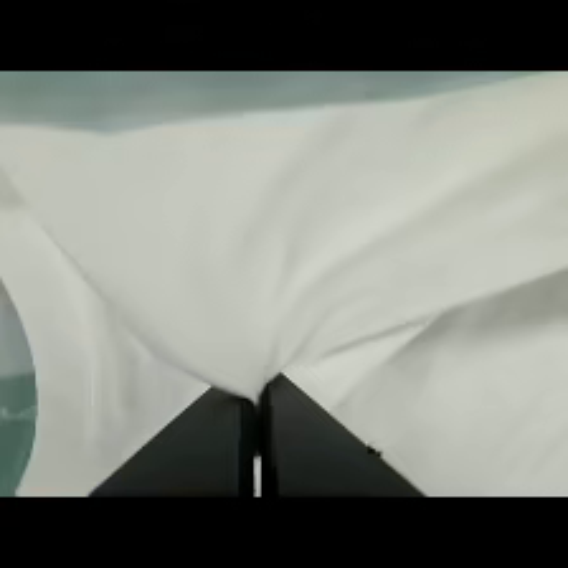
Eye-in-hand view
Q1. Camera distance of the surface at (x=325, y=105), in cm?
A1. Approx. 27.0 cm

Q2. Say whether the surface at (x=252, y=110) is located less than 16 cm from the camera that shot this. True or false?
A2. False

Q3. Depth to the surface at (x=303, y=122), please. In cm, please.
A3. Approx. 26.6 cm

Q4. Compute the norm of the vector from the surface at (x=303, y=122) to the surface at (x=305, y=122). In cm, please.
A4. Approx. 0.1 cm

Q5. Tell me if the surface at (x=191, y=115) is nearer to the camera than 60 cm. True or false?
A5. True

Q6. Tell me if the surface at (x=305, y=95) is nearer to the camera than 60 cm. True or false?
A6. True

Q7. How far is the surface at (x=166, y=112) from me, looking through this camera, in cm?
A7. Approx. 24.6 cm

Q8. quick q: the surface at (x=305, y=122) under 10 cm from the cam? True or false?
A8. False

